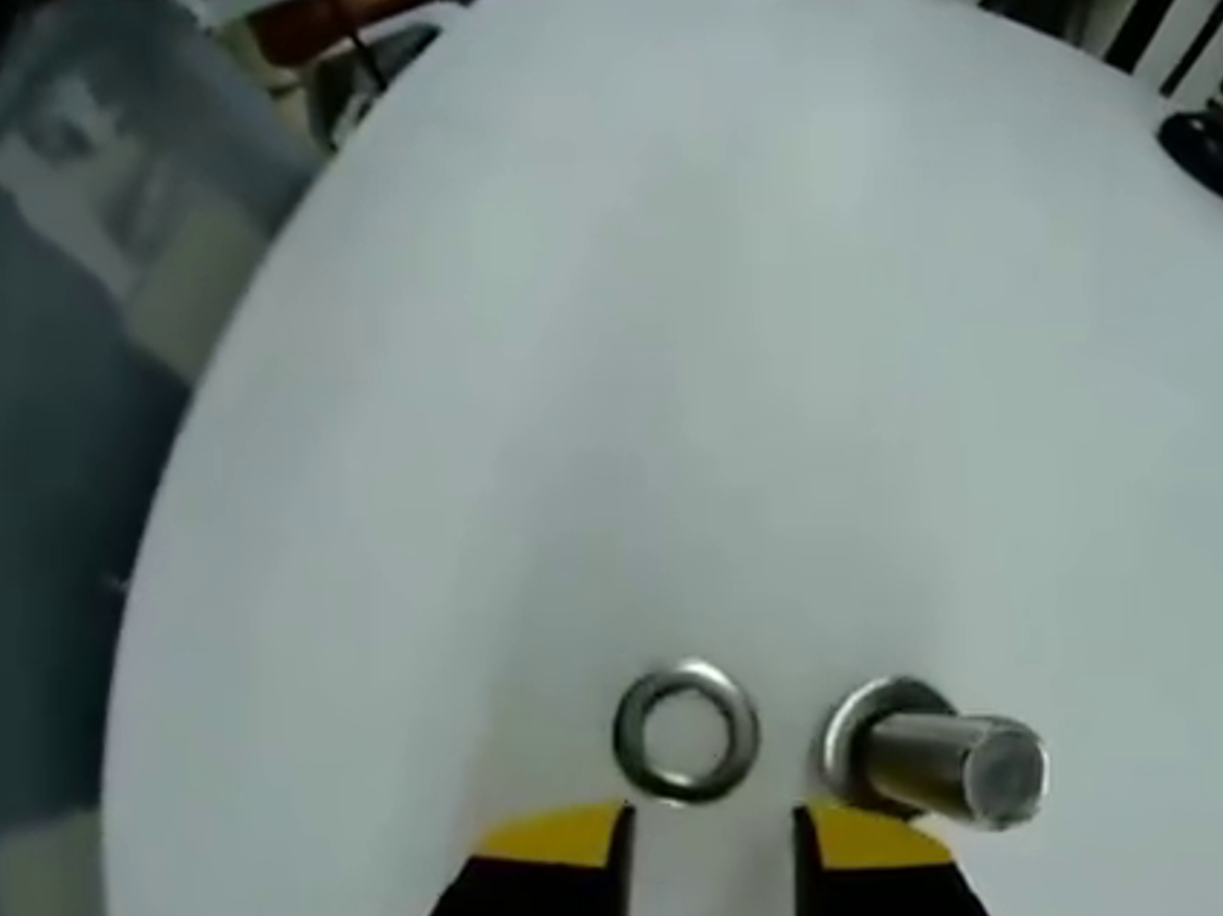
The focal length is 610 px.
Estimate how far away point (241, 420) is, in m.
0.164
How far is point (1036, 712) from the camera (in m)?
0.144
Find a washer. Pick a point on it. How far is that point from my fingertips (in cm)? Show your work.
Where the fingertips would meet: at (708, 818), depth ~ 12.5 cm
Washer: at (692, 677), depth ~ 14.6 cm
Ahead = object depth - fingertip depth = 14.6 - 12.5 = 2.1 cm
Right of the fingertips ~ -0.4 cm
Down from the fingertips ~ -2.8 cm
Distance = sqrt(ahead**2 + right**2 + down**2) = sqrt(2.1**2 + (-0.4)**2 + (-2.8)**2) = 3.5 cm
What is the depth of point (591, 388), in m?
0.166
